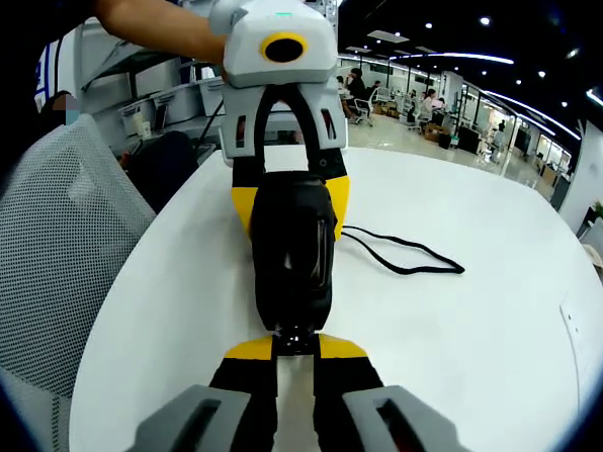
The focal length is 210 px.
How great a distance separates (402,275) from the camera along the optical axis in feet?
0.591

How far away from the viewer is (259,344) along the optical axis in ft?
0.290

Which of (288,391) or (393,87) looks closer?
(288,391)

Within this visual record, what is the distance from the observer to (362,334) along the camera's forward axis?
138 mm

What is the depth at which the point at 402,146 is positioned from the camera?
125.18 inches

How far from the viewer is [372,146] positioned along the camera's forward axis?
9.987ft

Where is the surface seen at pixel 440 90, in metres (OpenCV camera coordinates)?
(3.914, -3.884, 4.162)

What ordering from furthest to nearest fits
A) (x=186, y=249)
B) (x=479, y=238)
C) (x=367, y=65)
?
(x=367, y=65)
(x=479, y=238)
(x=186, y=249)

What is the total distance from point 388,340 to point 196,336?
14.3cm

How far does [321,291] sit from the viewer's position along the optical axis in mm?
103

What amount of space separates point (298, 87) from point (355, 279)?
166 millimetres

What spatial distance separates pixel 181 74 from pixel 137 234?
2499 mm

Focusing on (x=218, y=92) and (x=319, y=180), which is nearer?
(x=319, y=180)

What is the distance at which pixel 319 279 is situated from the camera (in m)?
0.101

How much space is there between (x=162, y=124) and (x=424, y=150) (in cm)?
378.2

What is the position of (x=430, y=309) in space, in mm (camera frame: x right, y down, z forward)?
(112, 71, 150)

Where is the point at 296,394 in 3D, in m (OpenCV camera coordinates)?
(-0.003, 0.106, 0.104)

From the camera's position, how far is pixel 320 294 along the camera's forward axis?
0.103m

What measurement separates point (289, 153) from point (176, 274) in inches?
12.67

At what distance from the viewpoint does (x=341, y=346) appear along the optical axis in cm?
8.7

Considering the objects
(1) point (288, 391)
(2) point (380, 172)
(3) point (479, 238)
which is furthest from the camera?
(2) point (380, 172)

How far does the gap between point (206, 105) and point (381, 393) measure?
4.336 feet

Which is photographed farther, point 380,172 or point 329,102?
point 380,172
